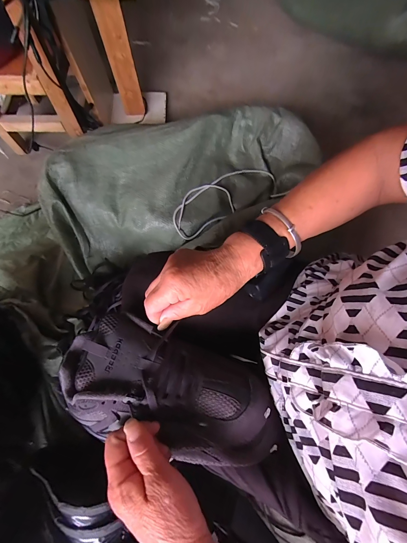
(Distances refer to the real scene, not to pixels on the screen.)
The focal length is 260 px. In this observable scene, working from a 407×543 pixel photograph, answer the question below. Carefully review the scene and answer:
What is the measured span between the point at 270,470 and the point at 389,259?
25.4 centimetres

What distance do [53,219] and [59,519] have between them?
633 mm

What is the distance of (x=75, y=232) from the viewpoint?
70.2 centimetres

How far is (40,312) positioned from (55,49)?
2.113 feet

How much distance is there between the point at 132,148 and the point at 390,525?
0.789 meters

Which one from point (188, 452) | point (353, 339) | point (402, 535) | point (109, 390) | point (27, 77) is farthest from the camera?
point (27, 77)

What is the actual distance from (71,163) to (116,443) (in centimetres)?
66.4

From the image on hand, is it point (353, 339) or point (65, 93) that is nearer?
point (353, 339)

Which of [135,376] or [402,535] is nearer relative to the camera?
[402,535]

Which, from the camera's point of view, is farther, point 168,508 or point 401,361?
point 168,508

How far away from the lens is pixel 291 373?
0.818 ft

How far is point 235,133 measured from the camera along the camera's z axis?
2.405 feet

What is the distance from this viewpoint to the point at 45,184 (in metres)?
0.656

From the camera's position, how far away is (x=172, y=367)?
0.281m

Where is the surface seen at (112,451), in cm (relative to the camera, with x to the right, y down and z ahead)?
(-8.3, 16.3, 23.5)

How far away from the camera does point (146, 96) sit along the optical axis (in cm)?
99.6

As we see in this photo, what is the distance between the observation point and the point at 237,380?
0.278m

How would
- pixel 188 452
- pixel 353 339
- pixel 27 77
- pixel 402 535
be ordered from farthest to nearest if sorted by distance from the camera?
pixel 27 77 > pixel 188 452 > pixel 353 339 > pixel 402 535

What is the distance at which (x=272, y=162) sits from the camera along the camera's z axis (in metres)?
0.751

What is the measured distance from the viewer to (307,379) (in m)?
0.235

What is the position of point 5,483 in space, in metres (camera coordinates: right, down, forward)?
(-0.374, 0.400, 0.490)

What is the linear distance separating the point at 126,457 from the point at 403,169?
359 millimetres

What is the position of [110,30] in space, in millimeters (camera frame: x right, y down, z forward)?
(-248, -644, 694)
